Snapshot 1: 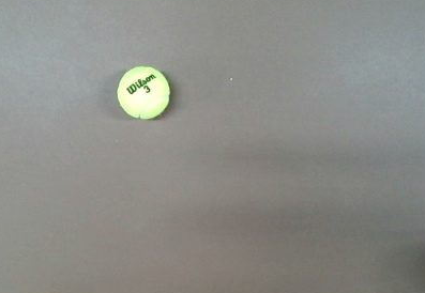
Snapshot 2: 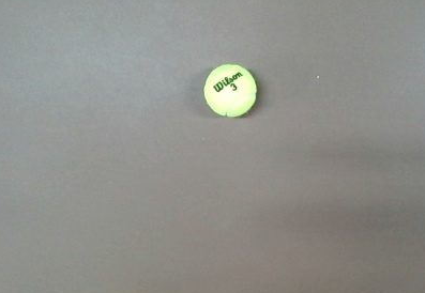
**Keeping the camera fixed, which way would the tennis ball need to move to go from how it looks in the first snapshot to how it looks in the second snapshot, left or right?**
Right.

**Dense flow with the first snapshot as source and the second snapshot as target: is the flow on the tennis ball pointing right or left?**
Right.

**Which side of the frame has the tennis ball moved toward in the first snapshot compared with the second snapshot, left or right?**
Left.

